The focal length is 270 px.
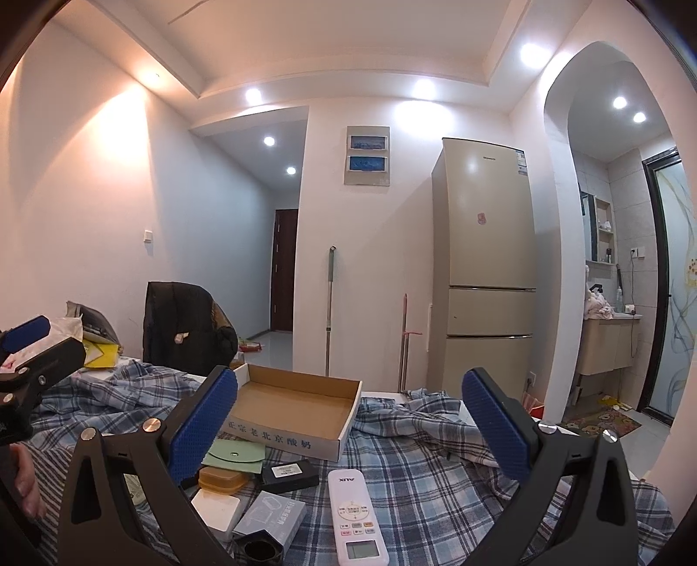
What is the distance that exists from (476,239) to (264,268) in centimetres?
367.8

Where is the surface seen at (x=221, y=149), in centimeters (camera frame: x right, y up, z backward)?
(-149.8, 169.4, -262.4)

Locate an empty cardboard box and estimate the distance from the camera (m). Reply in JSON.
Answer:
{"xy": [279, 440], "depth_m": 0.303}

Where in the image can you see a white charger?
(217, 510)

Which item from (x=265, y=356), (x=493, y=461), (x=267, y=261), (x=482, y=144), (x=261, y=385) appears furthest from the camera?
(x=267, y=261)

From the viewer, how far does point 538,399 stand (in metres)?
1.32

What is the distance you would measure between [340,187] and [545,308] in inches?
64.45

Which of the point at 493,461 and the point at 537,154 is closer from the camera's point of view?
the point at 493,461

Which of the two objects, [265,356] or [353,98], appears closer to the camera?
[353,98]

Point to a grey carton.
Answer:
(272, 518)

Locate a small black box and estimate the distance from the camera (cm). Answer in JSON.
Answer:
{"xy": [289, 474], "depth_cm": 23.9}

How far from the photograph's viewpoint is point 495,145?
1186 millimetres

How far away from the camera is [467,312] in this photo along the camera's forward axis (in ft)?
4.10

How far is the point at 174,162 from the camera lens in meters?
1.88

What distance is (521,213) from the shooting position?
118.7 centimetres

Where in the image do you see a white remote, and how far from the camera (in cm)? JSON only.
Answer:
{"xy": [355, 513], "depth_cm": 18.6}

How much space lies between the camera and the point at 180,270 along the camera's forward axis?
2.20 m

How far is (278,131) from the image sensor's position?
91.83 inches

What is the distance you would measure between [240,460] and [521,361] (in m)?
1.47

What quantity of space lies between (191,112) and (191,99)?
0.22m

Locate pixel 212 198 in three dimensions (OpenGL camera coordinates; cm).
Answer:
(-152.7, 104.7, -263.0)

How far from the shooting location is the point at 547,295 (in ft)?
4.50

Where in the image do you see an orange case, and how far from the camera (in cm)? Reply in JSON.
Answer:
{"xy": [222, 479], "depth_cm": 19.1}
